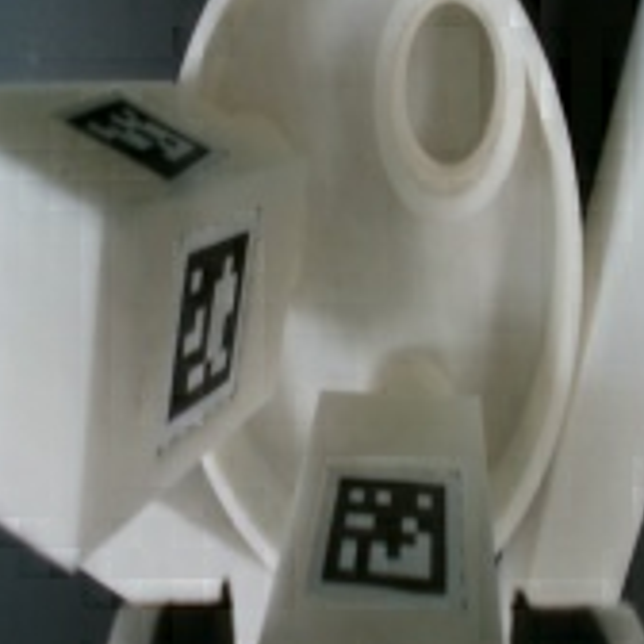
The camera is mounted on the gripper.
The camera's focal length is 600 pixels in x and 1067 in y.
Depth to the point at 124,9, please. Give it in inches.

7.0 inches

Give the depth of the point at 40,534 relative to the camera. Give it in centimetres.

9.8 centimetres

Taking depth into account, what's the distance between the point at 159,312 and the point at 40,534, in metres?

0.027 metres

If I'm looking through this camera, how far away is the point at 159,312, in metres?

0.104 metres

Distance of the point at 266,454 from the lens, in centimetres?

17.1 centimetres

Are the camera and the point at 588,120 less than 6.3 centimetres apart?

no

